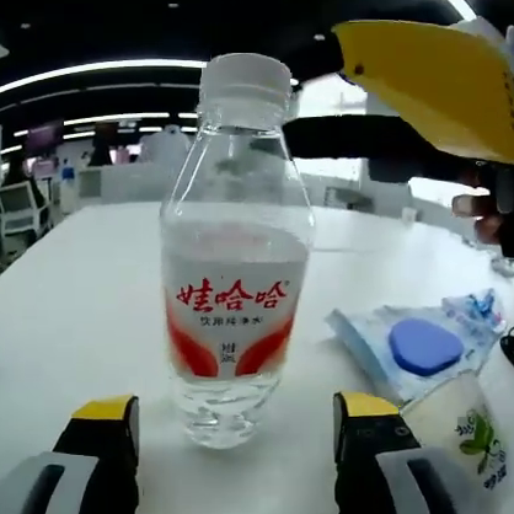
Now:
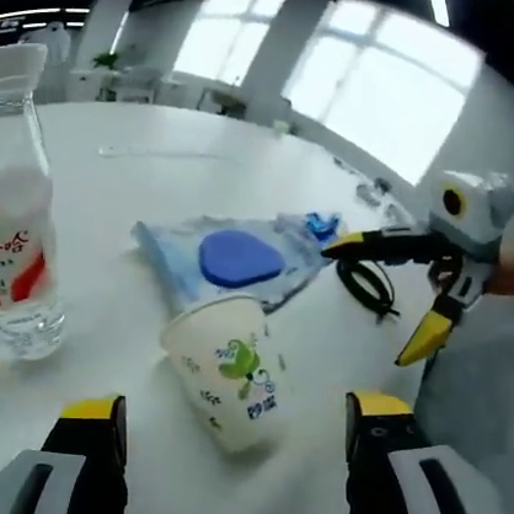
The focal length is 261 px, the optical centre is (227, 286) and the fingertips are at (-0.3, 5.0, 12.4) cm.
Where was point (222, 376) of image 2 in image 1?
[463, 453]
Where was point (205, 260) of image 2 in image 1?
[398, 348]
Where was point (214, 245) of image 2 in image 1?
[403, 333]
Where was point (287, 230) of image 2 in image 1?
[457, 314]
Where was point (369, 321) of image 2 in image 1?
out of view
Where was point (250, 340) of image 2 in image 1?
[482, 412]
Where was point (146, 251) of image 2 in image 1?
[345, 340]
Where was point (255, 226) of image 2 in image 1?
[429, 313]
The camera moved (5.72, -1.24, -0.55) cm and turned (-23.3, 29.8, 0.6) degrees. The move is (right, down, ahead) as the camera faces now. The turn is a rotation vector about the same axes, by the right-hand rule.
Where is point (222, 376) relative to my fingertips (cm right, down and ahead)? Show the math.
Same point in image 1: (463, 453)
Lens distortion: too large to triangulate
Depth by eye ≈ 12.9 cm
Right of the camera ≈ -0.3 cm
Down from the camera ≈ 4.7 cm
From the fingertips = (right, down, depth) - fingertips = (-0.3, 4.7, 12.9) - (-0.3, 5.0, 12.4) = (0.0, -0.3, 0.5) cm
Between the fingers? yes
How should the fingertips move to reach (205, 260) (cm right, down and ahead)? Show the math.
Same point in image 1: (398, 348)
Lens distortion: too large to triangulate
Depth by eye ≈ 25.1 cm
Right of the camera = (x - centre x) × depth / focal length = (205 - 227) × 25.1 / 261 = -2.1 cm
Down from the camera = (y - centre y) × depth / focal length = (260 - 286) × 25.1 / 261 = -2.5 cm
From the fingertips = (right, down, depth) - fingertips = (-2.1, -2.5, 25.1) - (-0.3, 5.0, 12.4) = (-1.8, -7.5, 12.7) cm
Between the fingers? no
